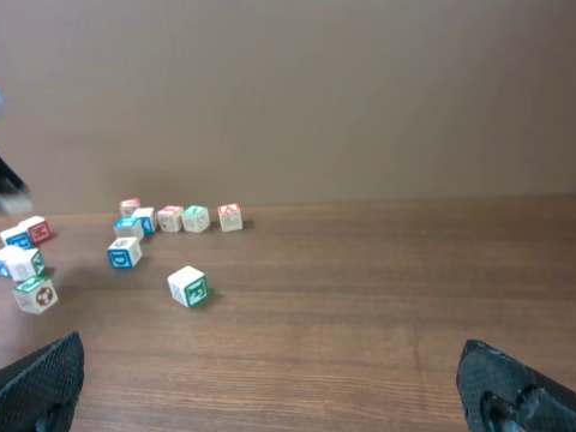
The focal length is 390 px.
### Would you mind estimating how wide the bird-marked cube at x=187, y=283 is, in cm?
Approx. 4.2 centimeters.

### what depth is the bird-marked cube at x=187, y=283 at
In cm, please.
Approx. 41.6 centimeters.

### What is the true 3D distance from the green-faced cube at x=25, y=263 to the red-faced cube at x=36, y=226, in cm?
Approx. 12.4 centimeters.

